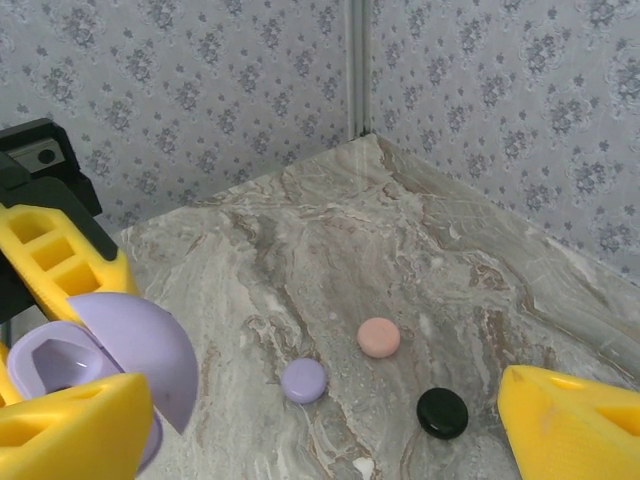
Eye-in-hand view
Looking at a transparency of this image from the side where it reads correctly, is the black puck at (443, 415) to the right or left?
right
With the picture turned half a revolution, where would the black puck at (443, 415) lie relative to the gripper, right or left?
left
